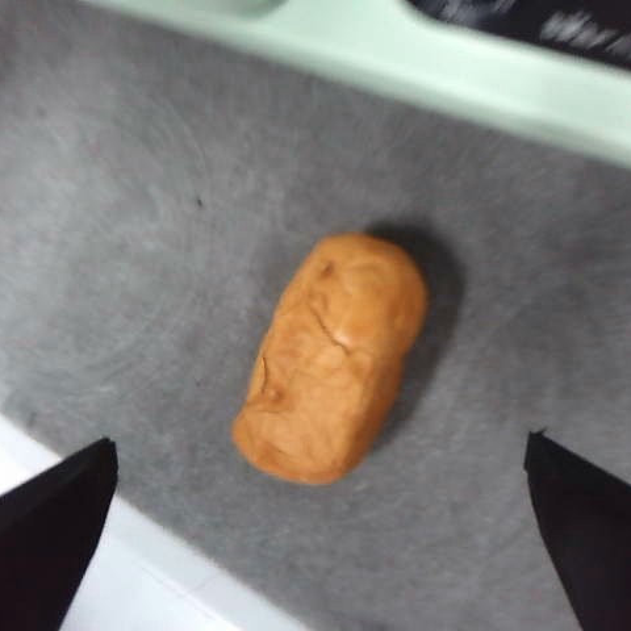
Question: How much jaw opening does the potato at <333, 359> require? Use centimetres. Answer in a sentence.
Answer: Measured across, the potato at <333, 359> comes to 5.0 cm.

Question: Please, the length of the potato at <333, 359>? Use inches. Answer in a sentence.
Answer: The longest measurement of the potato at <333, 359> is around 3.5 in.

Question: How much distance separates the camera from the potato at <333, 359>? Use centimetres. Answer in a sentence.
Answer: The estimated depth of the potato at <333, 359> from the camera is 19.5 cm.

